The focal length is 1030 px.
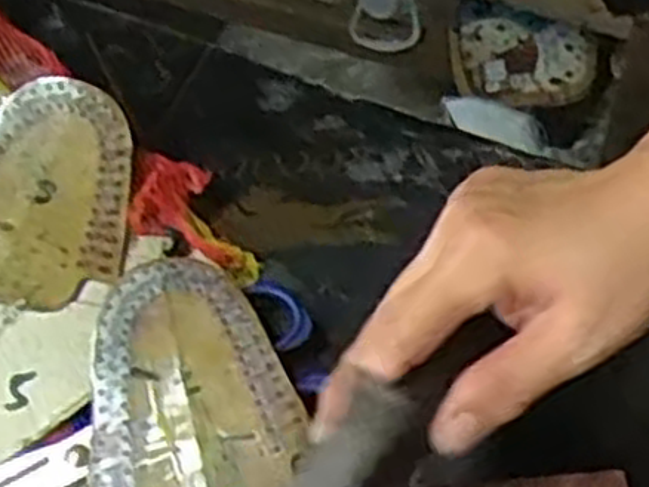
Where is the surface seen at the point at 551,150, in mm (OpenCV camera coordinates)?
(238, -98, 1076)

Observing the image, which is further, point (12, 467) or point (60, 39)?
point (60, 39)

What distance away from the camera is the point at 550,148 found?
1076 mm

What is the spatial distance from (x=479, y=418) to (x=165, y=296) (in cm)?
16.7

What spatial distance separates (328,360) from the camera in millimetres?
442

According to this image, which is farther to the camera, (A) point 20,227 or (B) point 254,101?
(B) point 254,101

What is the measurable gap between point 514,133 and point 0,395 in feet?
2.498

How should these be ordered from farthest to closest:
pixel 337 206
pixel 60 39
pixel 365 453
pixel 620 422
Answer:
1. pixel 60 39
2. pixel 337 206
3. pixel 620 422
4. pixel 365 453

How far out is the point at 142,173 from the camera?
46.6 cm

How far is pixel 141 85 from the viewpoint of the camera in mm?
539

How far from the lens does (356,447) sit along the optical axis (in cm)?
27.5

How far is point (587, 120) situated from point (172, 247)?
29.35 inches

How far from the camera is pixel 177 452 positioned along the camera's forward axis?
41.4cm

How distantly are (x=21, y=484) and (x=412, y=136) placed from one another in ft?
0.779

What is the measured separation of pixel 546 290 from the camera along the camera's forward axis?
0.322 m

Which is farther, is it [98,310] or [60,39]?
[60,39]

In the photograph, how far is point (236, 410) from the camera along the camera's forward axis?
16.54 inches

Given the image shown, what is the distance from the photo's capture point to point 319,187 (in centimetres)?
49.6

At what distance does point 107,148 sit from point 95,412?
0.385ft

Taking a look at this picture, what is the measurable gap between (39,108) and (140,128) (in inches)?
2.51

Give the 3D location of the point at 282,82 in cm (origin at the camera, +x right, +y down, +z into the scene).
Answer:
(-2.2, -8.3, 52.6)

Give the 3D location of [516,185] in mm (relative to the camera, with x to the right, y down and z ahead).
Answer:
(65, -20, 350)

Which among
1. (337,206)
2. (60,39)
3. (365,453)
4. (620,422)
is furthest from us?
(60,39)
